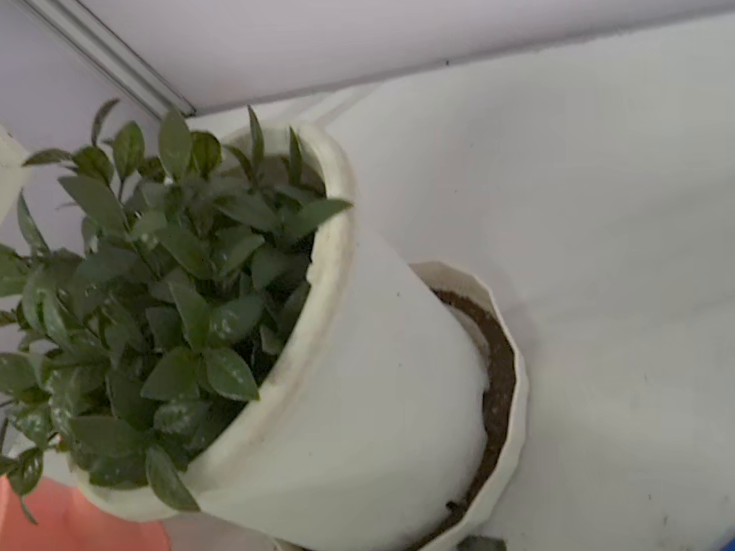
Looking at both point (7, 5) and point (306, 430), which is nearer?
point (306, 430)

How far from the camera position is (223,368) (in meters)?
0.207

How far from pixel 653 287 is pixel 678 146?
70 millimetres

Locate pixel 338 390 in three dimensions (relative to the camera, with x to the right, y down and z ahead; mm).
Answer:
(-12, 38, 232)

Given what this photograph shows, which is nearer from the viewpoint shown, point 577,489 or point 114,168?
point 114,168

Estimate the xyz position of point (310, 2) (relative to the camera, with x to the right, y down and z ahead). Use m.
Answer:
(-0.048, -0.192, 0.523)

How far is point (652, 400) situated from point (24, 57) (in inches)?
25.54

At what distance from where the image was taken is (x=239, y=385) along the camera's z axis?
0.664 feet

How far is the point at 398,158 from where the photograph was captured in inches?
18.34

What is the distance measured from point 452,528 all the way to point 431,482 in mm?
25

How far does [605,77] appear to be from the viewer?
0.392m

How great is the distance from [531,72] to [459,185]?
0.076 m

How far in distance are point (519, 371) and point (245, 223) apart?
14.4cm

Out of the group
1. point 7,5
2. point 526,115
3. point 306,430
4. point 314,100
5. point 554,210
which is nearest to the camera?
point 306,430

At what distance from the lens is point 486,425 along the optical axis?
0.318 m

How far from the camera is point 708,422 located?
275mm

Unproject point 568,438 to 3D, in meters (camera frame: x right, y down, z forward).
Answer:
(0.083, 0.066, 0.302)

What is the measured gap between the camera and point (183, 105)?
76.3cm

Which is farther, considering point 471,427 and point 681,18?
point 681,18

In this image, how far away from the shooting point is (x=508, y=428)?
0.312 meters

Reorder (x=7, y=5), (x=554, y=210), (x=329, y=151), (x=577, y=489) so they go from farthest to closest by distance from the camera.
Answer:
(x=7, y=5) > (x=554, y=210) > (x=577, y=489) > (x=329, y=151)

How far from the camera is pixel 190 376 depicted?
21.4 cm

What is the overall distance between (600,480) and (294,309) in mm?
147
